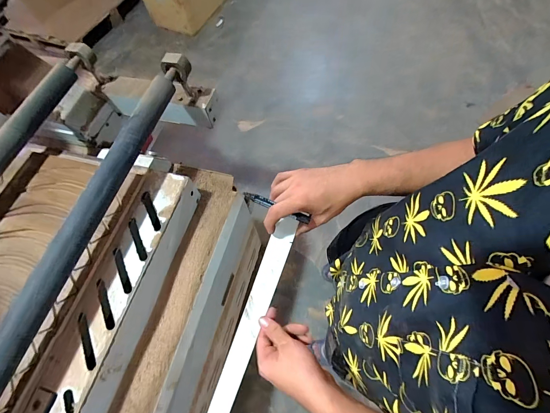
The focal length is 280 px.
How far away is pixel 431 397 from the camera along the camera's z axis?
253 mm

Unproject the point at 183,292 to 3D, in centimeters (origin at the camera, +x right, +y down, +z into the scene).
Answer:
(-24.8, 23.2, 76.8)

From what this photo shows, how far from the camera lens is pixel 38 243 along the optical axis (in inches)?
27.76

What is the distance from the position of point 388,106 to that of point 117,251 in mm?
1899

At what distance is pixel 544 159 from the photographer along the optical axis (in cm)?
20.9

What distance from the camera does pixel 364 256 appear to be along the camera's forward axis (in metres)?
0.448

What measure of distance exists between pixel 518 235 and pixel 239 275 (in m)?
1.071

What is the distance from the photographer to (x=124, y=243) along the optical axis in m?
0.707

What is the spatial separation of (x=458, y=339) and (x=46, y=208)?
2.995 ft

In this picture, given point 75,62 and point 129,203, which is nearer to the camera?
point 129,203

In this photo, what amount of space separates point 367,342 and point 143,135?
0.666 meters

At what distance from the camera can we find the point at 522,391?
0.604 ft

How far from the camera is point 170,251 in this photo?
77.7 centimetres

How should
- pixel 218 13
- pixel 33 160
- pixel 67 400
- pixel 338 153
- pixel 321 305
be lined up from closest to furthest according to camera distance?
pixel 67 400, pixel 33 160, pixel 321 305, pixel 338 153, pixel 218 13

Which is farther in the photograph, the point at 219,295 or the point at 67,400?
the point at 219,295

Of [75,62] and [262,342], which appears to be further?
[75,62]

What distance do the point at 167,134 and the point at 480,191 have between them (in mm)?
1644

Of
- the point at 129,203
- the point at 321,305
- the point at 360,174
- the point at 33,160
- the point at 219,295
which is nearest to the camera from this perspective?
the point at 360,174

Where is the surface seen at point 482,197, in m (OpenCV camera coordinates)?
(0.176, -0.008, 0.241)

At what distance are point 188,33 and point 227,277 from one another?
2292 mm

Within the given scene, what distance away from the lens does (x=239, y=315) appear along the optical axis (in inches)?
46.00

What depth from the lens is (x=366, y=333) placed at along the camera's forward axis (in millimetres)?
386

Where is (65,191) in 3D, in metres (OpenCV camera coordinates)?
(-0.563, -0.040, 0.764)
